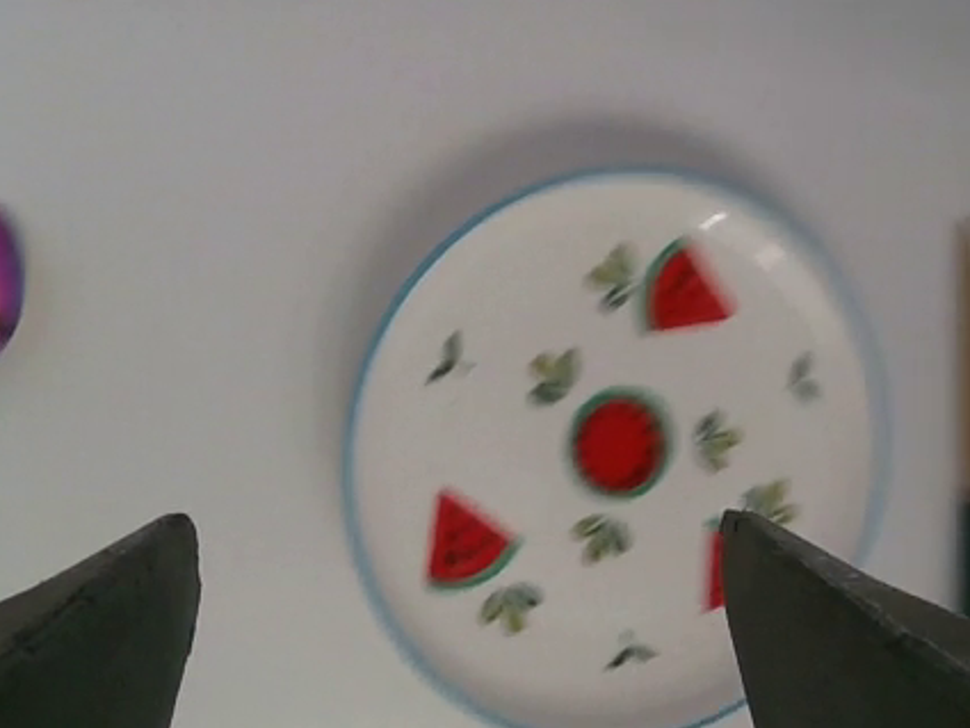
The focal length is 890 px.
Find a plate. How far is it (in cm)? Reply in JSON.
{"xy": [628, 354], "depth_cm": 32.4}
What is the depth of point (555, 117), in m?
0.317
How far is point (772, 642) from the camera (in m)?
0.124
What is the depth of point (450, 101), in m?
0.307
